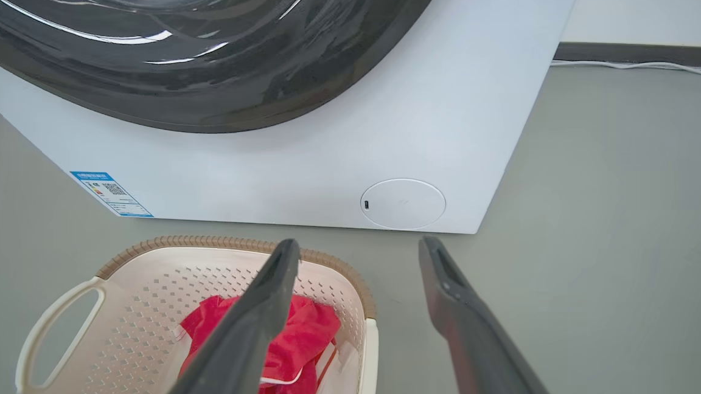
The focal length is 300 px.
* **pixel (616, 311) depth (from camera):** 357 millimetres.
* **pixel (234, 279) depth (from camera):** 356 millimetres.
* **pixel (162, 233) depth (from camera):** 507 millimetres.
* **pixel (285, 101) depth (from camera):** 256 millimetres.
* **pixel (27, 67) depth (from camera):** 256 millimetres.
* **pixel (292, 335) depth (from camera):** 298 millimetres.
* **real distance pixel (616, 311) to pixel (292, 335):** 387 millimetres.
